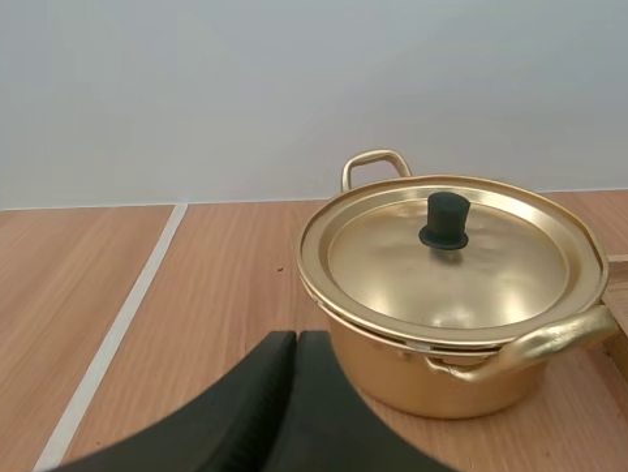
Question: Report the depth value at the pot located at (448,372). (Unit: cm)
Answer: 22.7 centimeters.

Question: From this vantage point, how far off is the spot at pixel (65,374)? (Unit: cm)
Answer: 32.4 centimeters.

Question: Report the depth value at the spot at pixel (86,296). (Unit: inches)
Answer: 15.4 inches.

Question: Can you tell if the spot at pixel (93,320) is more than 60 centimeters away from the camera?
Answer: No.

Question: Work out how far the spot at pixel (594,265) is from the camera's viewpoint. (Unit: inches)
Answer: 10.1 inches.

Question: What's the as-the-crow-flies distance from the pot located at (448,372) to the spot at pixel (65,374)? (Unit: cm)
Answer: 23.6 centimeters.

